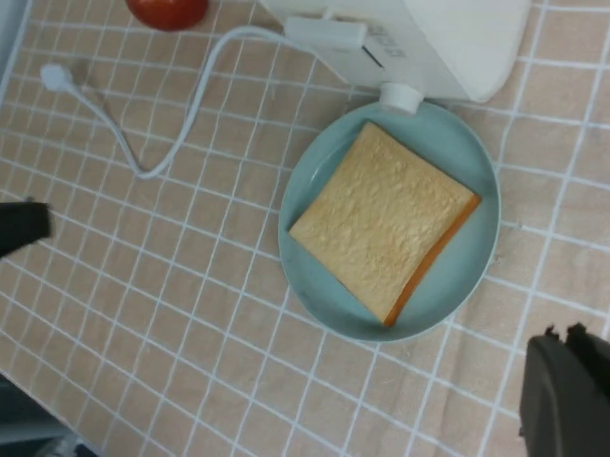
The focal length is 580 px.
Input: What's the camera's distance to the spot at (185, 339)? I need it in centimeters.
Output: 56.2
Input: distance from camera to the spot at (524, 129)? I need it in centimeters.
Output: 41.4
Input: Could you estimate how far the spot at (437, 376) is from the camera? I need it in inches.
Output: 16.2
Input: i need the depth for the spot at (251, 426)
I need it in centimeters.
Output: 49.5
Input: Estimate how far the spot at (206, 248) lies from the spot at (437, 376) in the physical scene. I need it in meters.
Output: 0.266
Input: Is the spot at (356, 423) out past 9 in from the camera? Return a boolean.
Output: true
